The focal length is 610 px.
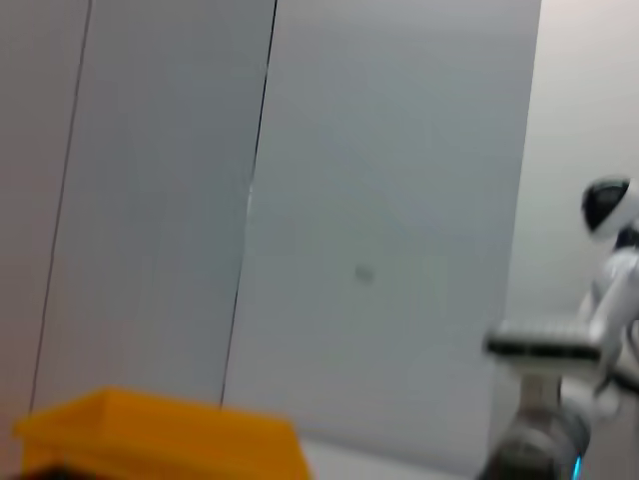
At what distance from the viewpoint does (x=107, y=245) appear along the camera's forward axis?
0.655 meters

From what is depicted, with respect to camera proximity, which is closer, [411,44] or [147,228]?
[147,228]

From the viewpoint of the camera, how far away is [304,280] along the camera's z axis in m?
0.937

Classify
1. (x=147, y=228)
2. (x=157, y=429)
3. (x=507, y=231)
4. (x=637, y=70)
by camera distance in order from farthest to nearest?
(x=637, y=70), (x=507, y=231), (x=147, y=228), (x=157, y=429)

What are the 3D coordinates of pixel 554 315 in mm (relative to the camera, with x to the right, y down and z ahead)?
(938, 283, 2384)

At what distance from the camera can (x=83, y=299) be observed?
629mm

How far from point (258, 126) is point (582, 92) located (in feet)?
5.989

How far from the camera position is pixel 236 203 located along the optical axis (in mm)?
933

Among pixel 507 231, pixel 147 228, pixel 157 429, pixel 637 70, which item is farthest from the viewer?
pixel 637 70

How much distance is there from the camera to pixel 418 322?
89.1cm

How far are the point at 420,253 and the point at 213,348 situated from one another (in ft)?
1.124

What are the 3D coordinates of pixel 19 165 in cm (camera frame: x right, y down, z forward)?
(-25.3, -6.7, 53.0)

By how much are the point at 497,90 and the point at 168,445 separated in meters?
0.657

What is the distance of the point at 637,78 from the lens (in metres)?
2.311

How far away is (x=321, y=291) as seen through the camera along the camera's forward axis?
3.049 feet

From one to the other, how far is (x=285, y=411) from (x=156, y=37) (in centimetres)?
56.0

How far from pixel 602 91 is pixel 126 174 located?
7.161 ft

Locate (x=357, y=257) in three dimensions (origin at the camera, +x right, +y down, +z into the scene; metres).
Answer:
(0.068, 0.022, 0.920)

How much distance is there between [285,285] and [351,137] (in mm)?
252

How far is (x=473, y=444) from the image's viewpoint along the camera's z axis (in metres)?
0.862

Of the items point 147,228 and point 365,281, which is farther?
point 365,281

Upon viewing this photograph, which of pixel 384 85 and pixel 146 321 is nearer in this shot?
pixel 146 321

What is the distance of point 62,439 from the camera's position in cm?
45.8
